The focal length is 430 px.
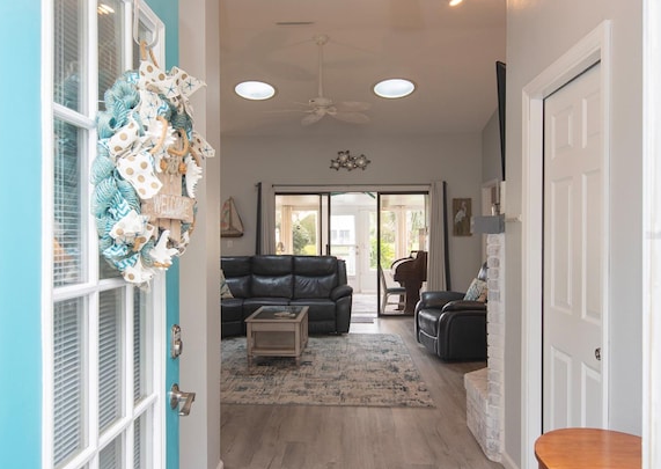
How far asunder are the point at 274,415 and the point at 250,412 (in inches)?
7.8

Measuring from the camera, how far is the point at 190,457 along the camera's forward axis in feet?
7.11

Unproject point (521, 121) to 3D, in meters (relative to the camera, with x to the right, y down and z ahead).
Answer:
(1.04, -0.62, 2.38)

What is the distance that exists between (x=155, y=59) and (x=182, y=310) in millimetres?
1414

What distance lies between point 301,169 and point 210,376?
540 centimetres

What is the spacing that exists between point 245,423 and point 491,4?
3.99 m

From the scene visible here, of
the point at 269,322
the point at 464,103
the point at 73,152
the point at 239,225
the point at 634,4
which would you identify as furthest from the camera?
the point at 239,225

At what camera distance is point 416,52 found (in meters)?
4.87

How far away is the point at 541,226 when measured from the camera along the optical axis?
2258 mm

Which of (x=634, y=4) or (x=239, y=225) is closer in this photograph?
(x=634, y=4)

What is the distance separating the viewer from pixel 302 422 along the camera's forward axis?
10.4 feet

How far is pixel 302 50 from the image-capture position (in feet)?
15.8

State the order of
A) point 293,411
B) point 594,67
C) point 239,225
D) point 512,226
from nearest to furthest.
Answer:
point 594,67, point 512,226, point 293,411, point 239,225

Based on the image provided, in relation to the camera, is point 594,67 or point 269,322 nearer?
point 594,67

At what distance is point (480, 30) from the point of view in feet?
14.4

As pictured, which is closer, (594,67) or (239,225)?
(594,67)

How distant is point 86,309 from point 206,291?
4.61ft

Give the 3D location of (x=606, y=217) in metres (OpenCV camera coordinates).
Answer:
(0.99, -0.06, 1.59)

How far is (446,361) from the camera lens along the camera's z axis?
4.72m

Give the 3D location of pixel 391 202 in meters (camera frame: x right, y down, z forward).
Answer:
(1.05, -0.56, 7.45)

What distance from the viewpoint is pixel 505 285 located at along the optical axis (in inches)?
103

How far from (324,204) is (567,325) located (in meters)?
5.72

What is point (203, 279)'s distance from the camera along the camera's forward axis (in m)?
2.17
